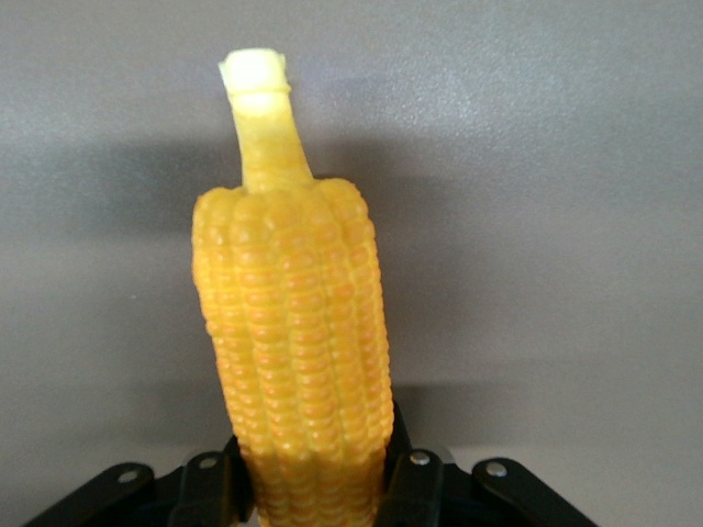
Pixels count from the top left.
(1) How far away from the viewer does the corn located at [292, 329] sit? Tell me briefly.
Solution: 105 millimeters, roughly.
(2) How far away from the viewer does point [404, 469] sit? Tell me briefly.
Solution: 109 millimeters, roughly.
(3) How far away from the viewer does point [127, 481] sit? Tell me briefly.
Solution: 104 millimeters, roughly.
